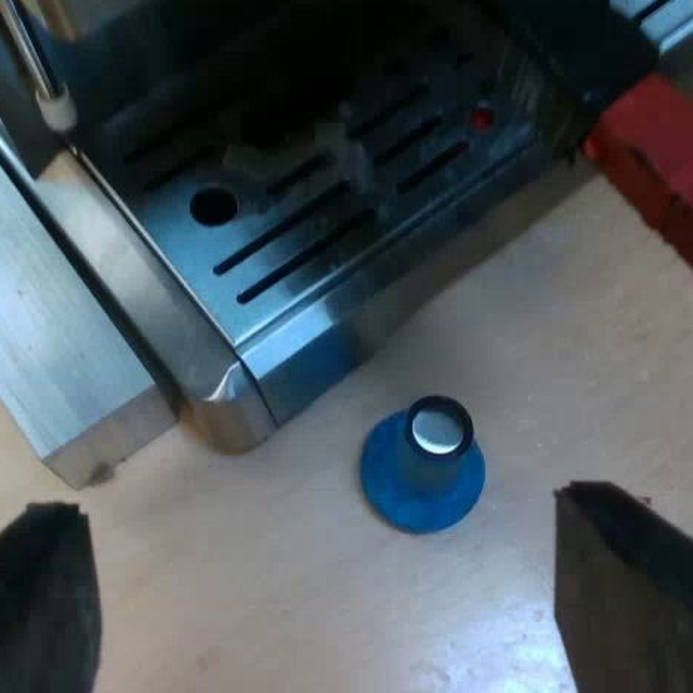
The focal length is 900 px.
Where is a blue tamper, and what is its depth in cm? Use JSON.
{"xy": [422, 466], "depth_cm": 31.5}
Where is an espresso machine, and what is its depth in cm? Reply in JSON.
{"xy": [261, 159], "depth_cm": 36.3}
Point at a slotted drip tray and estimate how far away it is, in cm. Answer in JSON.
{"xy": [321, 241], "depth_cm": 35.1}
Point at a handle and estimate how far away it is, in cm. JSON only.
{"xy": [684, 189], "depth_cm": 19.8}
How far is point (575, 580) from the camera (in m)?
0.11
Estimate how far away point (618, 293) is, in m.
0.40
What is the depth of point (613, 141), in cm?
20.6
